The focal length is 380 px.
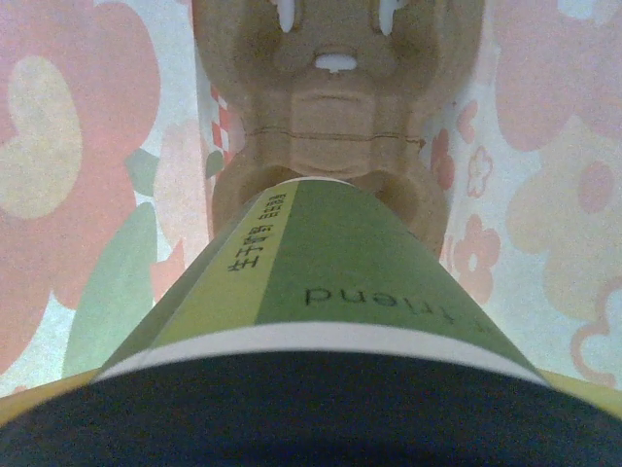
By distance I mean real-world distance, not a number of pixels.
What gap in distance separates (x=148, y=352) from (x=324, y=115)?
4.19 inches

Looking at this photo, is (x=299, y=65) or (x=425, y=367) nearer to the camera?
(x=425, y=367)

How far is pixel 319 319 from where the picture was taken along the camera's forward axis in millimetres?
53

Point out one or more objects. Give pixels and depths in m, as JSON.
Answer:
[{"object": "brown carrier", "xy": [335, 107], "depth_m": 0.136}, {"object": "takeout coffee", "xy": [340, 282], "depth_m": 0.063}]

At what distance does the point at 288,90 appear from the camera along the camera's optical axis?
0.135 meters

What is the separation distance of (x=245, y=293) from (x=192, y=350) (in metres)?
0.014

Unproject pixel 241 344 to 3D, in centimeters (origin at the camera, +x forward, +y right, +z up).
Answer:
(5.0, -0.8, -1.4)

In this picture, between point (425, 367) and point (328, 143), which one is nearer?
point (425, 367)

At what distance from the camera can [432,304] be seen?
6.2 cm

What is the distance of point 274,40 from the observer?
0.447 feet

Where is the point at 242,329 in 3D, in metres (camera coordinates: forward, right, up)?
(0.052, -0.009, -0.013)

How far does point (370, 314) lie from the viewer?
5.5 centimetres

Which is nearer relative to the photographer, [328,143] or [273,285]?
[273,285]

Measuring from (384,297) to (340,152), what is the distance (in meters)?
0.093

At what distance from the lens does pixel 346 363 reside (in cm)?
4.7

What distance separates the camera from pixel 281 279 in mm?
63

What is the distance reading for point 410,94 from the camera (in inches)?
5.41

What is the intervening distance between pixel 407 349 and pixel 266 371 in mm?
18
